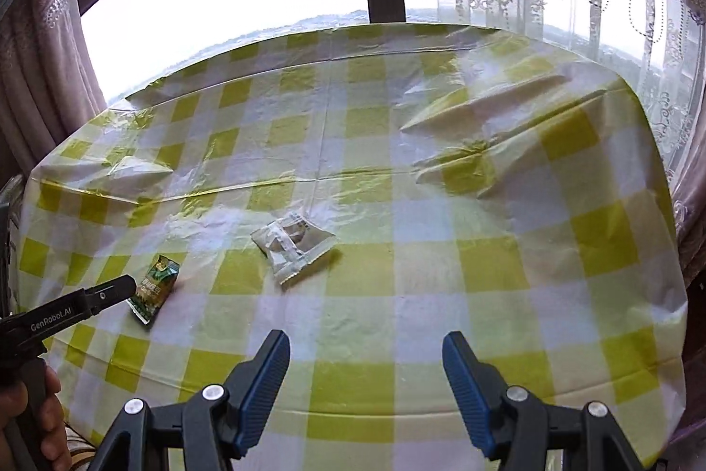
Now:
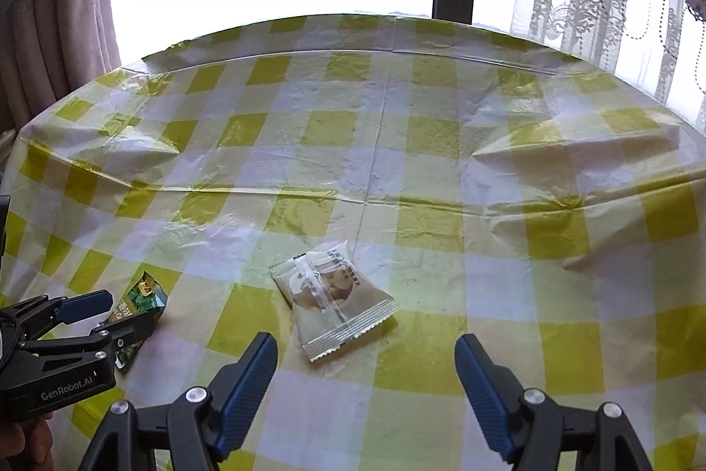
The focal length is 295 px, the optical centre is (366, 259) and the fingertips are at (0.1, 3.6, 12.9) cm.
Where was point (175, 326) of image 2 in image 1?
[186, 287]
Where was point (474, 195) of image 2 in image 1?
[400, 159]
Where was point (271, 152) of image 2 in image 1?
[245, 157]
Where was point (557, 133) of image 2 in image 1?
[467, 95]
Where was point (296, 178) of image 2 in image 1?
[265, 172]
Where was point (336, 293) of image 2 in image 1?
[295, 238]
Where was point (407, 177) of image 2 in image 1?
[348, 155]
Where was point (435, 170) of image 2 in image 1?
[369, 146]
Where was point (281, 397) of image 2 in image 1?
[261, 314]
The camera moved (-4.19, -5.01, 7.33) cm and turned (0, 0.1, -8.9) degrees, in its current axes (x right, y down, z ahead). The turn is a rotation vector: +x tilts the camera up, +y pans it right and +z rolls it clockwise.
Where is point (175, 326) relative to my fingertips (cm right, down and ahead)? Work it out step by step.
Same point in image 1: (186, 287)
Lens distortion: too large to triangulate
Depth by eye ≈ 18.0 cm
Right of the camera ≈ -14.1 cm
Down from the camera ≈ 5.0 cm
From the fingertips = (right, down, depth) - fingertips = (-14.1, 5.0, 18.0) - (0.1, 3.6, 12.9) = (-14.2, 1.4, 5.1) cm
Between the fingers? no
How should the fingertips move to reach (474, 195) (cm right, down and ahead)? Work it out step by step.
Same point in image 1: (400, 159)
Lens distortion: too large to triangulate
Depth by eye ≈ 25.3 cm
Right of the camera ≈ 9.8 cm
Down from the camera ≈ -5.9 cm
From the fingertips = (right, down, depth) - fingertips = (9.8, -5.9, 25.3) - (0.1, 3.6, 12.9) = (9.7, -9.5, 12.4) cm
Between the fingers? no
